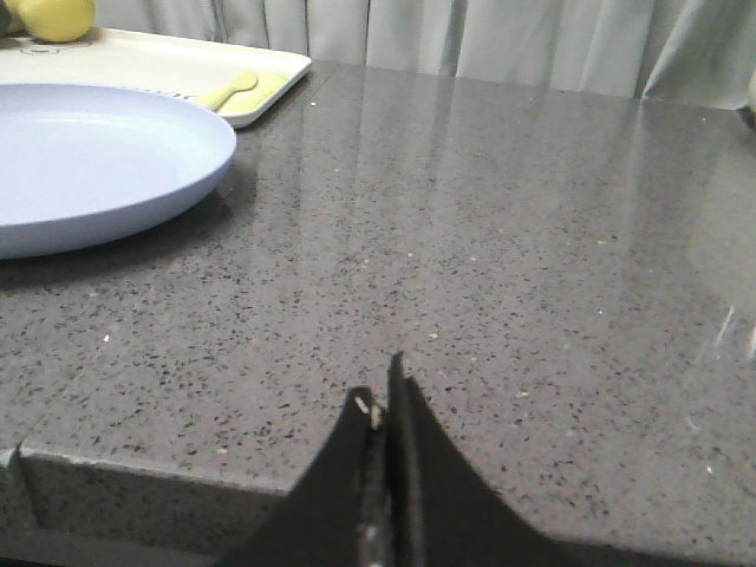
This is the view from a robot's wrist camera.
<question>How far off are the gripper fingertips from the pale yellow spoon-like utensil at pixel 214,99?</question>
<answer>445 mm</answer>
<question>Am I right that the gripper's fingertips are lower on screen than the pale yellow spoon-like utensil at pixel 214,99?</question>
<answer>yes</answer>
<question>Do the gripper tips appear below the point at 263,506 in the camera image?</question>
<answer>no</answer>
